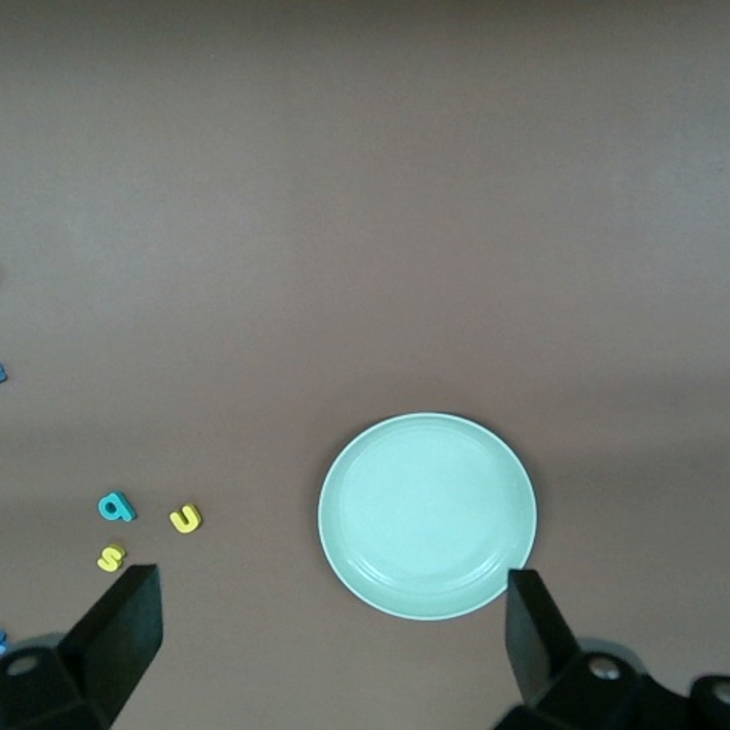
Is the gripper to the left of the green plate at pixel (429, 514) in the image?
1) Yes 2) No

1

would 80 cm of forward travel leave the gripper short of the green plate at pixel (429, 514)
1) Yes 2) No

2

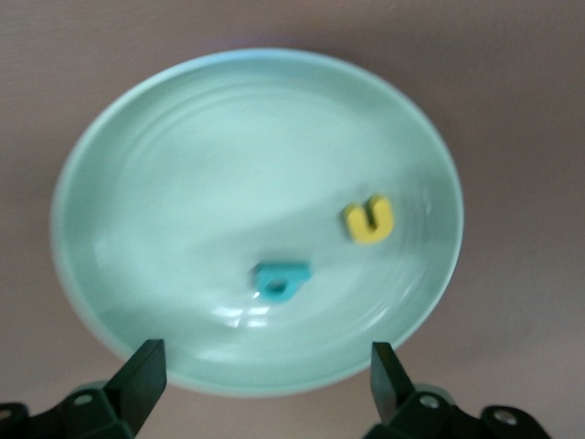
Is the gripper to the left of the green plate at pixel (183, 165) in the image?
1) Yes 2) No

2

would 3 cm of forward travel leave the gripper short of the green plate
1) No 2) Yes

1

